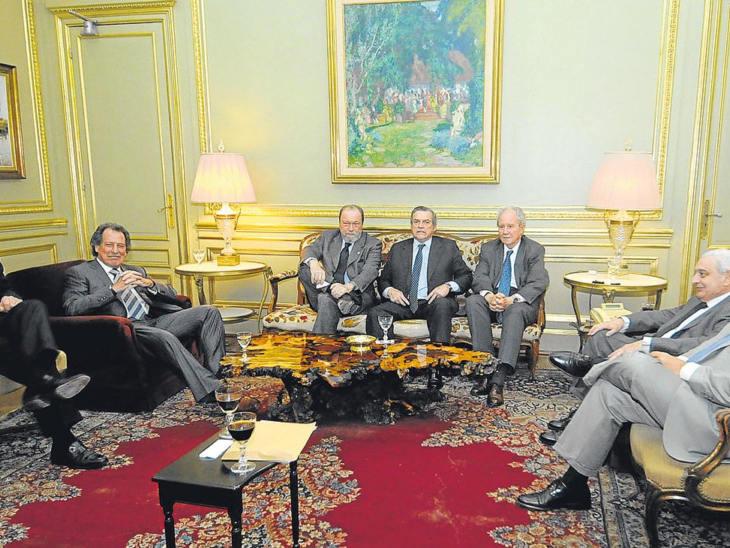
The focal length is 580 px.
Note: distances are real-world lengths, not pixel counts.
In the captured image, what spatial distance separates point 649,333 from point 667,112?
2233 mm

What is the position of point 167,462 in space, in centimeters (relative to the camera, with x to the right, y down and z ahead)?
(-103, 99, 309)

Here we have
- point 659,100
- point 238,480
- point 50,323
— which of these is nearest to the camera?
point 238,480

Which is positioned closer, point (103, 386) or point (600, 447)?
point (600, 447)

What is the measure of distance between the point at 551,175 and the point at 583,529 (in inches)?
126

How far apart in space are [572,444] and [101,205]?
5.18 metres

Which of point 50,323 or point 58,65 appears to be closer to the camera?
point 50,323

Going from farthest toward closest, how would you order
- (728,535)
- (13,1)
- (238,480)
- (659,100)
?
(13,1) > (659,100) > (728,535) > (238,480)

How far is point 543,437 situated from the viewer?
10.5ft

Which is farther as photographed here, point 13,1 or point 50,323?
point 13,1

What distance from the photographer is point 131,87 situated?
566 cm

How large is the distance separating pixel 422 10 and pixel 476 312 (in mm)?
2634

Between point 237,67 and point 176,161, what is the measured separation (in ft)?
3.49

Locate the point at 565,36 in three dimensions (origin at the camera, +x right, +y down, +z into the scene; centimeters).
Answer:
(163, -194, 468)

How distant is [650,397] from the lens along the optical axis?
2.22 metres

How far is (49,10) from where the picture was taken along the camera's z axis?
18.7 ft

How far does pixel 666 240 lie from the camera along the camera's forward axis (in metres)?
4.73

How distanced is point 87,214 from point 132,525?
4.30 m

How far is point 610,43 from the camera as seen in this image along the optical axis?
15.1ft

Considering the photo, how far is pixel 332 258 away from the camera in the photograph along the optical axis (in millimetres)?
4741

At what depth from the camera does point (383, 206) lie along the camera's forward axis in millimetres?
5251

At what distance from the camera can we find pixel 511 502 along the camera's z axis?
2.60 m

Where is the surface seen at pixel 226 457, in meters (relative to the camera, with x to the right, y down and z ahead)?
(-0.49, 0.65, 2.07)
